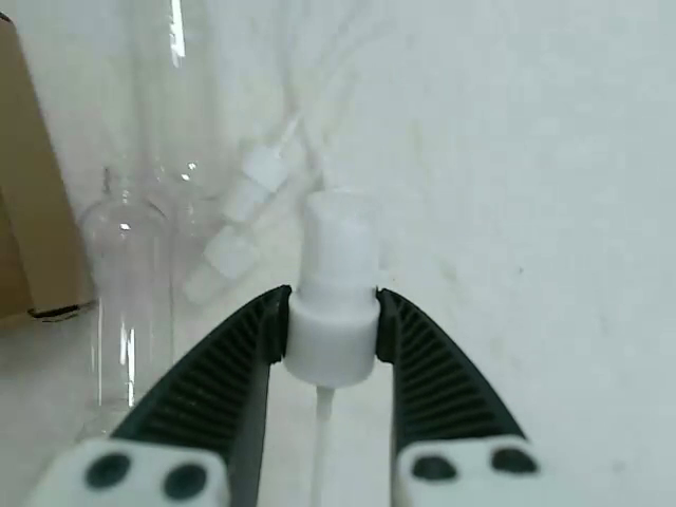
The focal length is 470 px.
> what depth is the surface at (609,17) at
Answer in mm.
Estimated at 249 mm.
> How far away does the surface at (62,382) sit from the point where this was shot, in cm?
It's about 26.0 cm away.
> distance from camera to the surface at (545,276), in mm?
It's 250 mm away.
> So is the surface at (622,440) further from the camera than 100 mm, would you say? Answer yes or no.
Yes.
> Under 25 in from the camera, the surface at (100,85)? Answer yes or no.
Yes.
